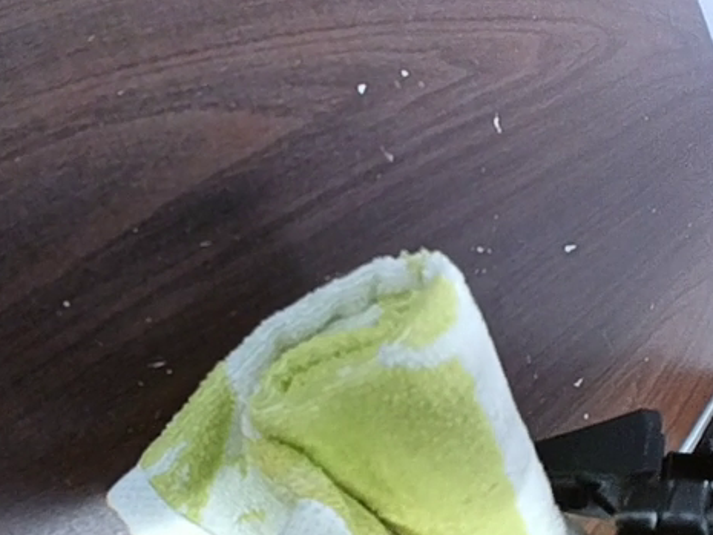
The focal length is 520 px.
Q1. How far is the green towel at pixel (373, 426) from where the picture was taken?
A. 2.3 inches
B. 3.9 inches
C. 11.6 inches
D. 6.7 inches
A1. B

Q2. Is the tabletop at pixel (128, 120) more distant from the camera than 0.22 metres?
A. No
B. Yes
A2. A

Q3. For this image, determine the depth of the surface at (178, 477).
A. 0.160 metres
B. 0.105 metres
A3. B

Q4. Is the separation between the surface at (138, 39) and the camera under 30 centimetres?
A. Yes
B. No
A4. A

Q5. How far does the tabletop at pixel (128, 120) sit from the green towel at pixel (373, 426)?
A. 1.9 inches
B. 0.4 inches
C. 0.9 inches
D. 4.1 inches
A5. D

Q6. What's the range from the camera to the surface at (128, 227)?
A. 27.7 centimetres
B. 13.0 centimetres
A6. B

